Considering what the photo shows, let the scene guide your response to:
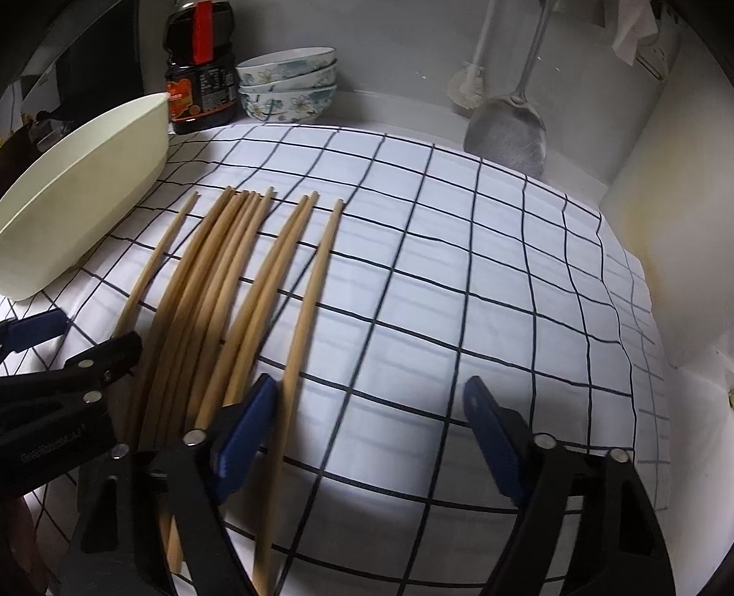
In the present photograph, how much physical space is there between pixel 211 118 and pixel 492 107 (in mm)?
345

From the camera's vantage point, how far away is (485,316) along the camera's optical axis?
0.514 feet

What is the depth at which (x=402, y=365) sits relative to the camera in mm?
134

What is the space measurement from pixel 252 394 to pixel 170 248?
0.443 feet

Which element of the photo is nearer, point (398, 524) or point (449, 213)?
point (398, 524)

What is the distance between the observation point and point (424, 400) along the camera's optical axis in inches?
4.90

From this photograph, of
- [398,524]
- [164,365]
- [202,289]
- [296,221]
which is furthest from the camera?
[296,221]

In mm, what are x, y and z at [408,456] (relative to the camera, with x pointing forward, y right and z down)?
(108, 18, 67)

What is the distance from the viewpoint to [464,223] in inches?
8.21

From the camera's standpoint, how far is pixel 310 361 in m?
0.129

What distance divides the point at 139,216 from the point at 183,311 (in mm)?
131

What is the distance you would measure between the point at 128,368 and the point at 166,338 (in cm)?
2.8

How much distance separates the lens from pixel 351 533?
0.279ft

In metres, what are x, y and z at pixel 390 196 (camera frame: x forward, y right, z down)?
(0.217, 0.018, -0.080)

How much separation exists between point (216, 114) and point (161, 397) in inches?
14.40

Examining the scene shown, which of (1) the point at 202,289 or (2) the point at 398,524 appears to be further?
(1) the point at 202,289

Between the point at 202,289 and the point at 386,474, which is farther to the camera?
the point at 202,289

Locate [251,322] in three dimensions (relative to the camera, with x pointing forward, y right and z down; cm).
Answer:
(13.4, -5.7, 1.2)

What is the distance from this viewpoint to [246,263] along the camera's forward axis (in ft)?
0.526

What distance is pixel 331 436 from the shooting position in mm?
110

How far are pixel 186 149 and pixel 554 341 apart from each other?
393mm

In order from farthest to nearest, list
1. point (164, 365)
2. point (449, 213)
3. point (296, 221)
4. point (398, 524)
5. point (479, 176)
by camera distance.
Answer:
1. point (479, 176)
2. point (449, 213)
3. point (296, 221)
4. point (164, 365)
5. point (398, 524)

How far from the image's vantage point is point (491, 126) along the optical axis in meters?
0.232
